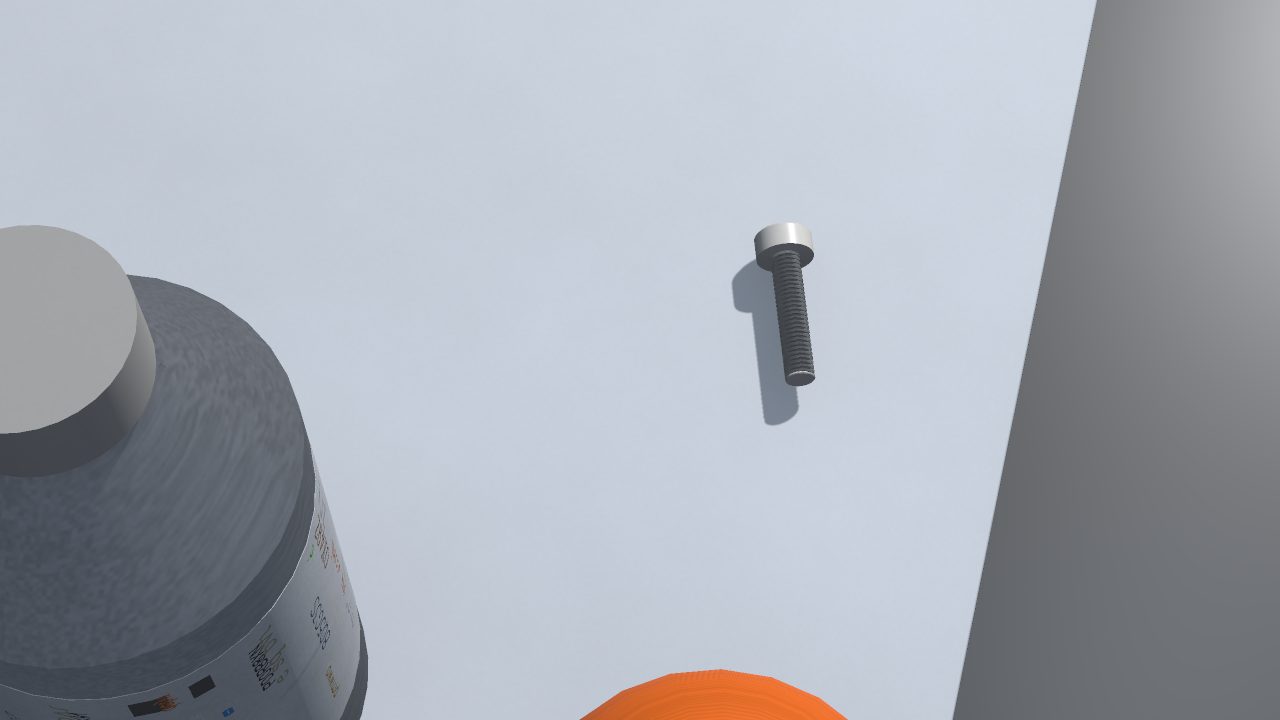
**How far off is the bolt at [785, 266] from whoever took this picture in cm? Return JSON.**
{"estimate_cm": 42.3}

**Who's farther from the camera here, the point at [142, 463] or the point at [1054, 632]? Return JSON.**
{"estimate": "point at [1054, 632]"}

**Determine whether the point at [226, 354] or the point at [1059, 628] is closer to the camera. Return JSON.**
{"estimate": "point at [226, 354]"}

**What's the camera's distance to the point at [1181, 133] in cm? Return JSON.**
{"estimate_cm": 44.8}

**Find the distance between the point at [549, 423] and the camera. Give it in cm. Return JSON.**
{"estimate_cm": 41.6}

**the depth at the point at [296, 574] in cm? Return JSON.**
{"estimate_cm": 31.8}

